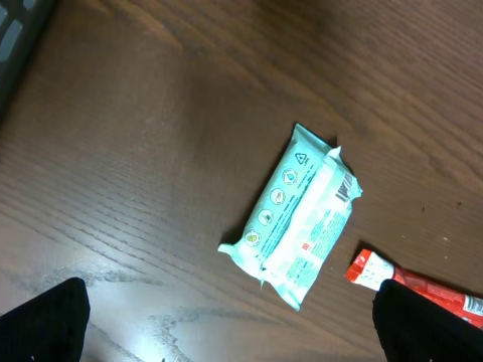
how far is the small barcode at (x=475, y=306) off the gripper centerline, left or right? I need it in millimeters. right 232 mm
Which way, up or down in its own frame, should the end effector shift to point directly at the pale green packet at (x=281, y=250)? down
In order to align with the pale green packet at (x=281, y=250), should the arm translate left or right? right
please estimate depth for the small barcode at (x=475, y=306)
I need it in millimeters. 304 mm
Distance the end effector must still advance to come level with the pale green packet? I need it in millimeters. 137 mm
